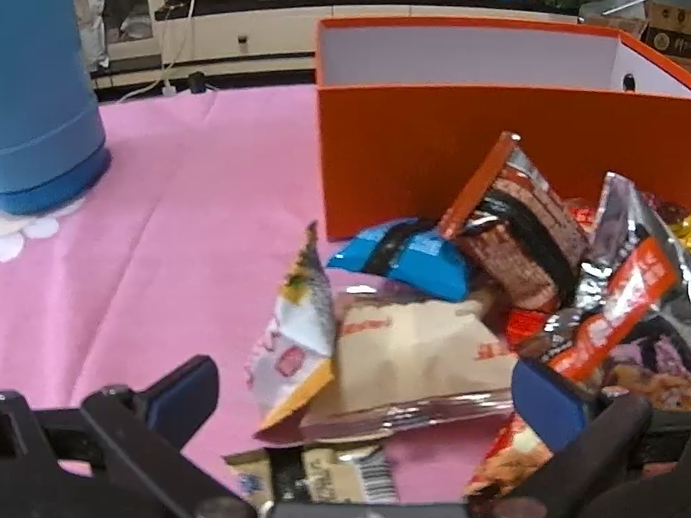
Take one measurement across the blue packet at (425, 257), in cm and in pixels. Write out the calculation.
True span ≈ 6.5 cm
Endpoints: (353, 237), (472, 271)
Span in pixels = √((472 - 353)² + (271 - 237)²) = 124 px
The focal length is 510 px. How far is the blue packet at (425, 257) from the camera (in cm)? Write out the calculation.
Depth = focal length × true span / span in pixels = 510 × 6.5 / 124 = 26.7 cm
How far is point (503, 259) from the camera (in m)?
0.23
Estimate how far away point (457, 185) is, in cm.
30.4
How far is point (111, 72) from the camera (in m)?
1.51
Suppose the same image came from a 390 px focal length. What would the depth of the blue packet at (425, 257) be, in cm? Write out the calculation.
Depth = focal length × true span / span in pixels = 390 × 6.5 / 124 = 20.4 cm
